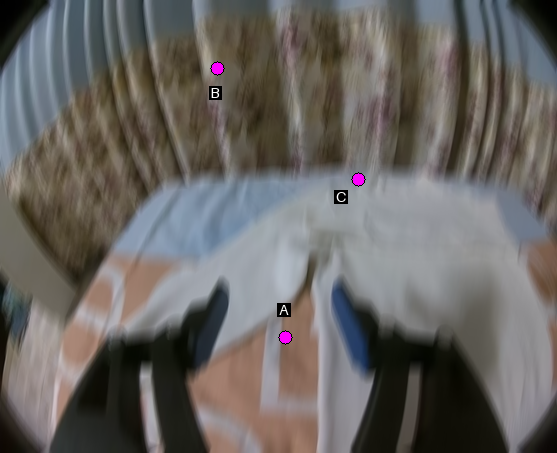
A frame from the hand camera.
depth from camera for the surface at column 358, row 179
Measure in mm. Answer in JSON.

{"answer_mm": 395}

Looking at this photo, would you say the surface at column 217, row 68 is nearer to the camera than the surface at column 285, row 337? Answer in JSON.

{"answer": false}

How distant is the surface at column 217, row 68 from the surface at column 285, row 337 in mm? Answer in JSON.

{"answer_mm": 559}

